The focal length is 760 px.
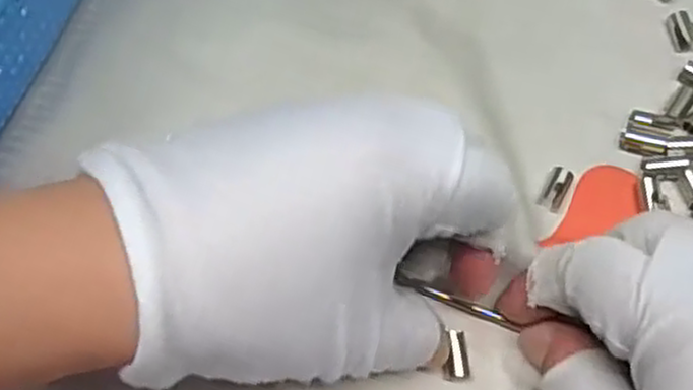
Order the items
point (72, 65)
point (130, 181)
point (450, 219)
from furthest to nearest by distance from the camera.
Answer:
point (72, 65) → point (450, 219) → point (130, 181)

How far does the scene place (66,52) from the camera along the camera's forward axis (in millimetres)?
289

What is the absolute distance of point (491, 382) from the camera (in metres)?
0.25

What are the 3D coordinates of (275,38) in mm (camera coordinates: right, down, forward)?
(-27, -60, 286)

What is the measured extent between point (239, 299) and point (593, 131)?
0.16 metres

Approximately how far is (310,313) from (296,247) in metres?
0.02

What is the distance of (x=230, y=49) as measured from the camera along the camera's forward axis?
283mm

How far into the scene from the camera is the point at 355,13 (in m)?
0.29

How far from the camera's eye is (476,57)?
0.29m

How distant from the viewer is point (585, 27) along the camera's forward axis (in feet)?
0.96

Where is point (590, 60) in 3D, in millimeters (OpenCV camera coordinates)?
(94, -52, 290)

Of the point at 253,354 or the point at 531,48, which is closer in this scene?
the point at 253,354

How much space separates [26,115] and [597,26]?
0.721 feet

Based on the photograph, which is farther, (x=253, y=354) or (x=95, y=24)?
(x=95, y=24)

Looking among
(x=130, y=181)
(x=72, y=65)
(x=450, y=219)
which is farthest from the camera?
(x=72, y=65)

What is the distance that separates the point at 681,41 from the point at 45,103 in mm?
242

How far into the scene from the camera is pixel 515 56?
288 millimetres

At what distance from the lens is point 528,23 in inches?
11.55

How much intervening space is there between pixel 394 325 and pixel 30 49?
16.4 cm

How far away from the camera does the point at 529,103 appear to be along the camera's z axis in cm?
28.2

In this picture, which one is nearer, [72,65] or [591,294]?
[591,294]

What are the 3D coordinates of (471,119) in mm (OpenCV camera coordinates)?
(46, -28, 276)

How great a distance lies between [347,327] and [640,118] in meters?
0.15
